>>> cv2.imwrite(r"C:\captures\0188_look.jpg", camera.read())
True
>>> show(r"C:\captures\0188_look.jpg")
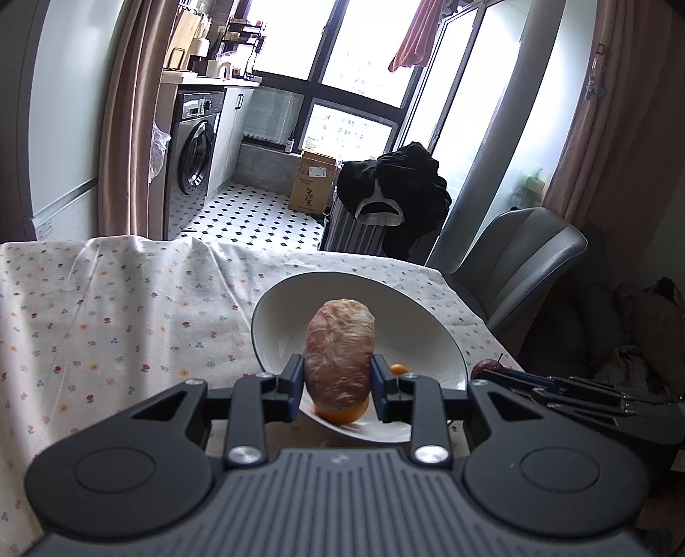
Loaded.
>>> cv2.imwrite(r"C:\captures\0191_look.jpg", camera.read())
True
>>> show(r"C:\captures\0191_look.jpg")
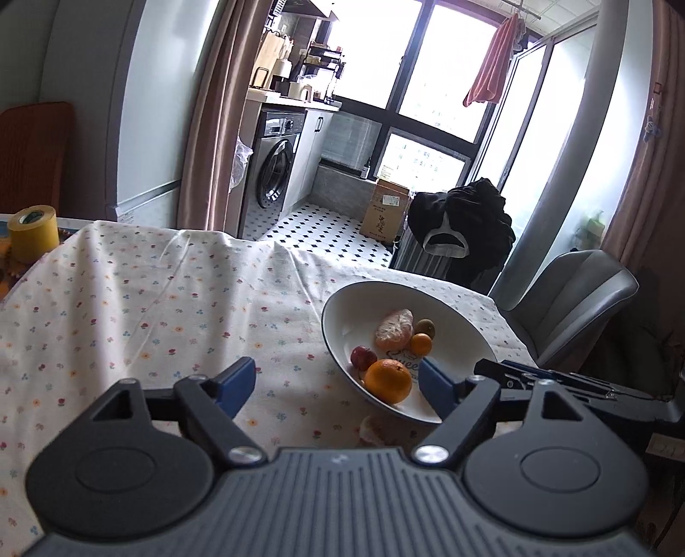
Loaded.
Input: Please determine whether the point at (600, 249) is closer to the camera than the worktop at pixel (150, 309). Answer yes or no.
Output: No
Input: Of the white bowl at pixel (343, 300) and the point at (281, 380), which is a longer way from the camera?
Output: The white bowl at pixel (343, 300)
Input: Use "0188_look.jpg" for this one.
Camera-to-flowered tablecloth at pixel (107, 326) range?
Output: 232 millimeters
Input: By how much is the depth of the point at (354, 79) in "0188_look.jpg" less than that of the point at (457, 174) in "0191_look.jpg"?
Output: 339 millimeters
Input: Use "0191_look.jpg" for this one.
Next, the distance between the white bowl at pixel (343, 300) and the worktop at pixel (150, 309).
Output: 207 millimeters
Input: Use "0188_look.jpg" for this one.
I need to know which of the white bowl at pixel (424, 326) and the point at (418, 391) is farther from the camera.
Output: The white bowl at pixel (424, 326)
